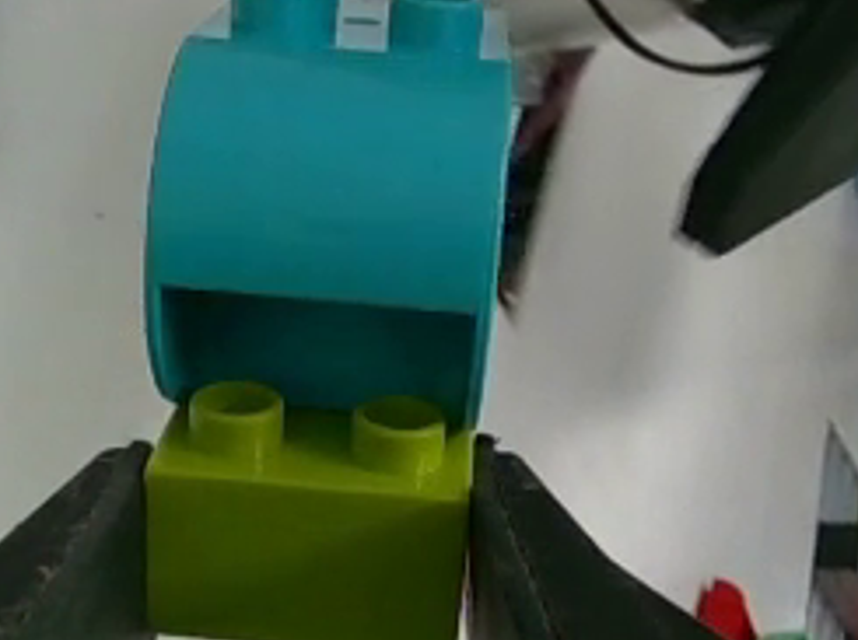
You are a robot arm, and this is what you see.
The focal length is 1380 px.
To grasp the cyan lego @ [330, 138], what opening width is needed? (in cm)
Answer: 3.1 centimeters, roughly.
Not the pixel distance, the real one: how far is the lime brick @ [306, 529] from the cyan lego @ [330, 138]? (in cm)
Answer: About 3.8 centimeters, straight-line.
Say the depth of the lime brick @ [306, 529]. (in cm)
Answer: Roughly 13.2 centimeters.
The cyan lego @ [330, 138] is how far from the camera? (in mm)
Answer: It's about 123 millimeters away.
